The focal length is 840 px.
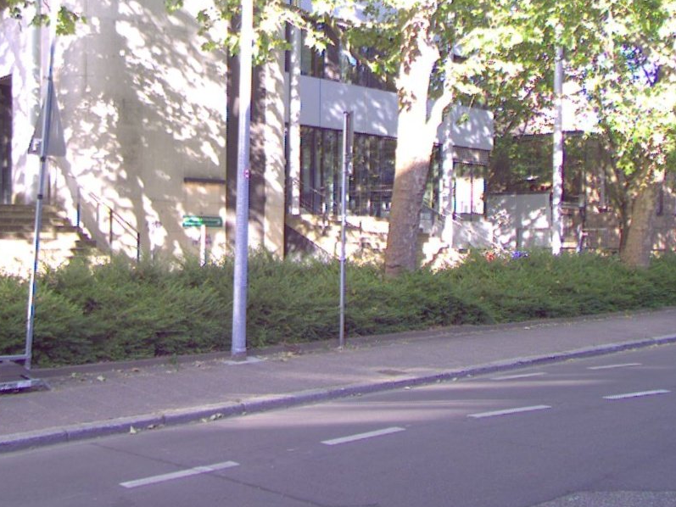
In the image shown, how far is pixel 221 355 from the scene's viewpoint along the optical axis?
10478mm

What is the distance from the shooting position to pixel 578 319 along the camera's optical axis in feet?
55.7

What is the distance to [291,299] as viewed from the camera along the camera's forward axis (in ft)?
39.0

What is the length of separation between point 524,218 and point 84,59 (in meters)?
33.5

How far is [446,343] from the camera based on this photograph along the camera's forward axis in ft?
41.3

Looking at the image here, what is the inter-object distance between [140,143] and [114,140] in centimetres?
62

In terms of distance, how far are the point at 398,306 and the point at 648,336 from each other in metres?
4.48

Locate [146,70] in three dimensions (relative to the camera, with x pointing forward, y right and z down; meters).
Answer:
(19.01, -4.44, -4.07)

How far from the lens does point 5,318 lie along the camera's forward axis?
28.3ft

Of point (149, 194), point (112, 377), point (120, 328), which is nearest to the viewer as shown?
point (112, 377)

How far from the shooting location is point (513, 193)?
48338 millimetres

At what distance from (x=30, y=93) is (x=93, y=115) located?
1.45 meters

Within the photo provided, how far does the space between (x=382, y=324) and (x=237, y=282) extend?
318cm

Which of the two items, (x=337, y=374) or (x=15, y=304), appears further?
(x=337, y=374)

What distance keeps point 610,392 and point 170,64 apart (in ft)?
44.4

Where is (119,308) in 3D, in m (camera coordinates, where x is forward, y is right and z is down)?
(9.93, -2.64, 0.64)

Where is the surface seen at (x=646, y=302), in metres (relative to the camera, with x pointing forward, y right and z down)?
(19.63, 6.67, 1.03)

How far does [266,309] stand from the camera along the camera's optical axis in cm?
1172

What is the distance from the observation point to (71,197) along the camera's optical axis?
18.5 meters

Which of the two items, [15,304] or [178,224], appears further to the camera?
[178,224]

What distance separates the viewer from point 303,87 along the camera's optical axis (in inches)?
1168

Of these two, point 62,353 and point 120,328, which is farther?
point 120,328

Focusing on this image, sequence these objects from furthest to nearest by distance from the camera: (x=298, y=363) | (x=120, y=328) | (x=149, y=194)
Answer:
(x=149, y=194) > (x=298, y=363) > (x=120, y=328)
